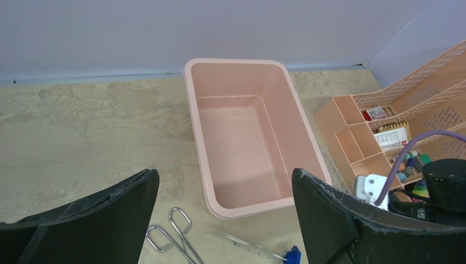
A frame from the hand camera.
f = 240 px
The left/right displacement of the tub seen at x=254, y=137 relative to the tool tip is 2.0 inches right.
